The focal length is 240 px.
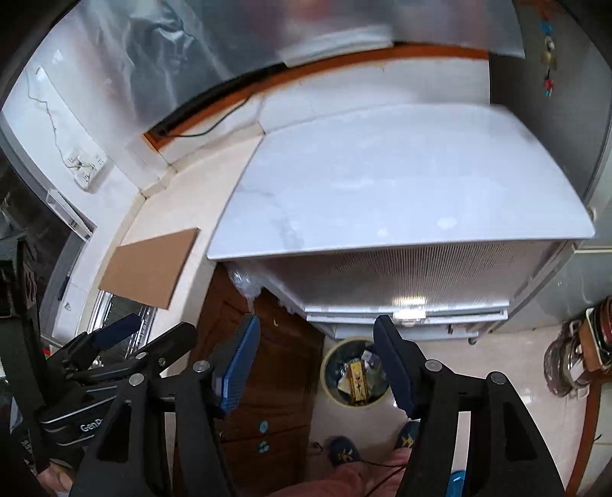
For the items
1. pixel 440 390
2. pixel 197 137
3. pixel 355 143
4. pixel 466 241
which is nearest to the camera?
pixel 440 390

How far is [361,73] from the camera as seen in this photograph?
38.9cm

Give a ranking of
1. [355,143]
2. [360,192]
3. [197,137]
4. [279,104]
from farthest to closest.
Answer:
1. [197,137]
2. [279,104]
3. [355,143]
4. [360,192]

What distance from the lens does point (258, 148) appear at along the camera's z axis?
539 mm

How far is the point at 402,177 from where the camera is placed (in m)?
0.329

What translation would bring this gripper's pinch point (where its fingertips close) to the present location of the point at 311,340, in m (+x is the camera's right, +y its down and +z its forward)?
(-0.007, 0.261, 0.728)

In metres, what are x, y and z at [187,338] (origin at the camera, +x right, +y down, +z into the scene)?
(-0.082, 0.051, 0.133)

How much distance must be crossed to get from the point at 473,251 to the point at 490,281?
0.443 ft

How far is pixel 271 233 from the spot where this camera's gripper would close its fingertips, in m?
0.261

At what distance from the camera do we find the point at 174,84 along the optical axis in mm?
380

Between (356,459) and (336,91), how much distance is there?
1194 mm

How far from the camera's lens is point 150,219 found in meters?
0.631

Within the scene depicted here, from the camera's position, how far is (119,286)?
510mm

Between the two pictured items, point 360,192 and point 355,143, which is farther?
point 355,143

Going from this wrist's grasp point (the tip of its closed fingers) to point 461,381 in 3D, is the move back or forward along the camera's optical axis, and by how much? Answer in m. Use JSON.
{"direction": "back", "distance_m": 0.062}

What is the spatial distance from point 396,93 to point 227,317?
0.608 metres

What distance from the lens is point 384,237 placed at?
292mm

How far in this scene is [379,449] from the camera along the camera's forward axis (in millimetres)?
692

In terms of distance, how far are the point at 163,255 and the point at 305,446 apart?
0.888 meters

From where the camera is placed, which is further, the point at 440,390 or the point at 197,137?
the point at 197,137

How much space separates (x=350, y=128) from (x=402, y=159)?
16.5cm

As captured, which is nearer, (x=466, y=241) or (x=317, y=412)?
(x=466, y=241)

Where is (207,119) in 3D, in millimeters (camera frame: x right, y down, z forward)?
(-300, -402, 543)

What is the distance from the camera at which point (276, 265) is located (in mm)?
451

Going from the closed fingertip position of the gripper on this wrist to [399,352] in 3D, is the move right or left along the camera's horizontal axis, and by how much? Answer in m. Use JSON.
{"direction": "right", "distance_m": 0.034}

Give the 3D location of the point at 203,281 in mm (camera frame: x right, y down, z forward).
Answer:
(-196, 37, 394)

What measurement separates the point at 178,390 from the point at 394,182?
14.00 inches
